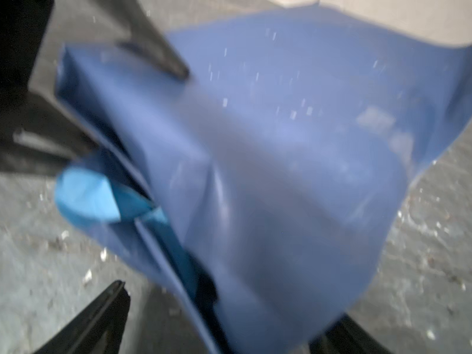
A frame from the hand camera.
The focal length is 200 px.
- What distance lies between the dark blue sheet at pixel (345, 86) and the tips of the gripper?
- 12.4 cm
